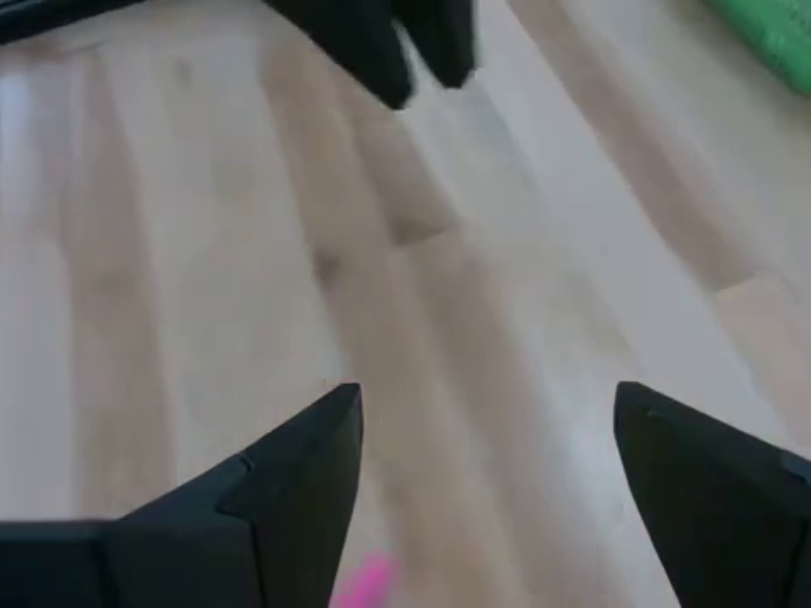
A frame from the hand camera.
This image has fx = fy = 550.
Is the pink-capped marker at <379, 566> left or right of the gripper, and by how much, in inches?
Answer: left: 1.3
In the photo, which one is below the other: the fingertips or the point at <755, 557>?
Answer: the point at <755, 557>
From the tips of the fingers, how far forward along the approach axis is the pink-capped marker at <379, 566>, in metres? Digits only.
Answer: 0.072
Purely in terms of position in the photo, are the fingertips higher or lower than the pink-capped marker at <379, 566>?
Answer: higher
